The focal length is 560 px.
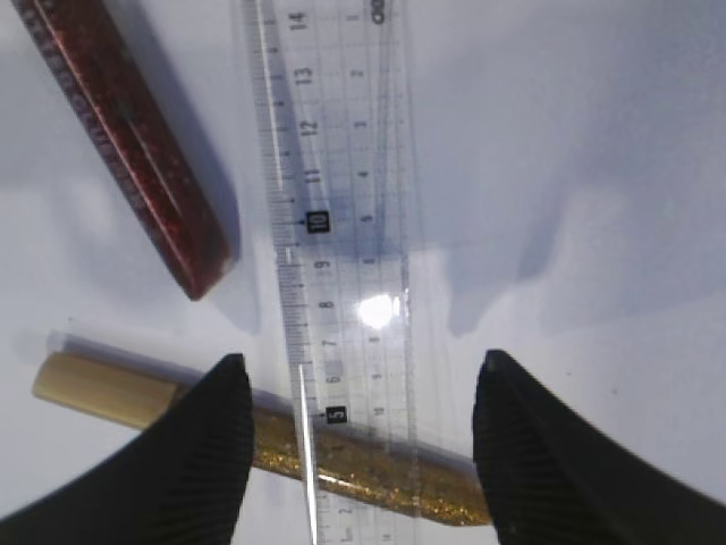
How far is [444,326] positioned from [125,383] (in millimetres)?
82

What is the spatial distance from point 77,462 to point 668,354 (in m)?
0.169

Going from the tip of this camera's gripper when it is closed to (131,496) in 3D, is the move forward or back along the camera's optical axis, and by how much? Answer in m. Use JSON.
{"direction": "back", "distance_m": 0.052}

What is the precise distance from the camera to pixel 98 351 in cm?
14.8

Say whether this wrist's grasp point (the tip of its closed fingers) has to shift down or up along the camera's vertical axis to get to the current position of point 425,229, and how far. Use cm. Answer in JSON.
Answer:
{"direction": "up", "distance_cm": 3.0}

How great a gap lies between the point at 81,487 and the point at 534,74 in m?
0.104

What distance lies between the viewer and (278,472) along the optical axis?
15.0cm

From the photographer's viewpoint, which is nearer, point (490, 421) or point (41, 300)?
point (490, 421)

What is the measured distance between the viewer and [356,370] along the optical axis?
0.140 meters

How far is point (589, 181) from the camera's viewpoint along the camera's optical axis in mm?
121

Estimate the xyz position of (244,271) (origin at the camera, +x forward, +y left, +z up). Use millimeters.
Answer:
(135, 29, -5)

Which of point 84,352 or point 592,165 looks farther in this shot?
point 84,352

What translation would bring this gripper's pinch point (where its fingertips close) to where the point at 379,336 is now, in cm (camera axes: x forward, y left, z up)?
(1.7, -0.5, 0.4)

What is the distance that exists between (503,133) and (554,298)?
4.4 centimetres

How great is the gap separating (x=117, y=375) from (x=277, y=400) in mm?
41

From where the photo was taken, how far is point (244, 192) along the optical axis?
125mm

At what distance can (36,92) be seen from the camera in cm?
11.7

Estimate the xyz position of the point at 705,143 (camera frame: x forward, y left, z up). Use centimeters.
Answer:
(11.6, -7.0, 2.2)

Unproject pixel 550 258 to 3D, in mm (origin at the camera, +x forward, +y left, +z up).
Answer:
(130, -43, -2)

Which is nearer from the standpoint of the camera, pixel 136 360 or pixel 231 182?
pixel 231 182

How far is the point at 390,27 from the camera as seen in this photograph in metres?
0.108

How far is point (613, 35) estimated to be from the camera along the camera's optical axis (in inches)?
4.24

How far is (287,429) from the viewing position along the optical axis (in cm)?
14.9

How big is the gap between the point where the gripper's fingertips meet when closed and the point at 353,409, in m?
0.027

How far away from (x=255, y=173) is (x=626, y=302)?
9.3 centimetres
